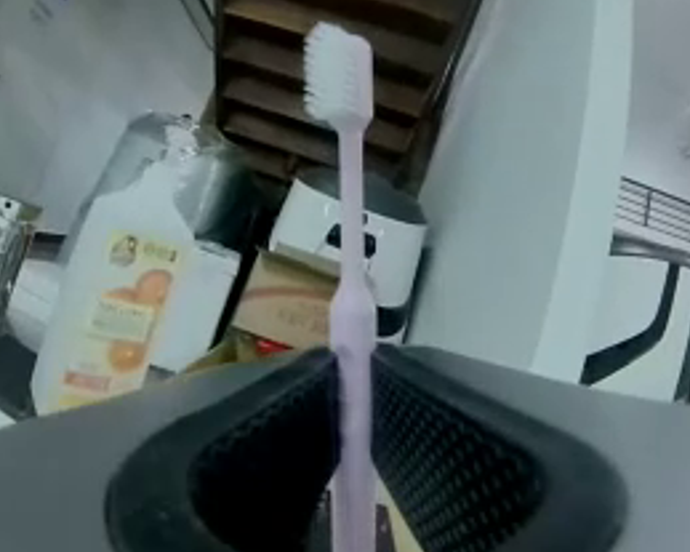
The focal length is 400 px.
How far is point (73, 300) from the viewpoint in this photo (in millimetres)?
333

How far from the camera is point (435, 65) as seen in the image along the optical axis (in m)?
1.71

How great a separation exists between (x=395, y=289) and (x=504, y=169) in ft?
1.79

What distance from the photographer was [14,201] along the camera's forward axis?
1.245 ft

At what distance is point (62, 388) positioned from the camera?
0.34 meters

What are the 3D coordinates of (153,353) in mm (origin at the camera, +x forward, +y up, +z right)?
(395, -83, -190)

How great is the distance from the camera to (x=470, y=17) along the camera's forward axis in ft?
4.76

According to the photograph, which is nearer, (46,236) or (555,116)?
(555,116)

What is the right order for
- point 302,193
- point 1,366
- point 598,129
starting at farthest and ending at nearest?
point 302,193, point 598,129, point 1,366

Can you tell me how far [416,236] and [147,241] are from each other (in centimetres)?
113.0

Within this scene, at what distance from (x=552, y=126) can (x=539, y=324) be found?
16.86 inches

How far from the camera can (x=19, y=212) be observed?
38.7cm

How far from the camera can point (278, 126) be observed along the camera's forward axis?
240.5 cm

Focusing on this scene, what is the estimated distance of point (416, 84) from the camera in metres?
1.91

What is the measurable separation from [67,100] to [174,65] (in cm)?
138.8

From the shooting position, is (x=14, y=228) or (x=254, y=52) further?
(x=254, y=52)

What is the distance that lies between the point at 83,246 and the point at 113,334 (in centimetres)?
8.5

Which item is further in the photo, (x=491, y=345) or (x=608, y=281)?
(x=608, y=281)

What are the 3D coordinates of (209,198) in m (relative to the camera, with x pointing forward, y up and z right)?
(1.483, 0.280, -0.523)

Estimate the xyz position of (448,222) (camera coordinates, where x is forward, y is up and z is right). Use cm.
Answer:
(153.4, 19.8, 40.5)

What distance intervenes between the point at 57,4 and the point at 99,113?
1015mm

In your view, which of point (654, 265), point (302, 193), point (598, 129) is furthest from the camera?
point (302, 193)

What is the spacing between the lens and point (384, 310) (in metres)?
1.36
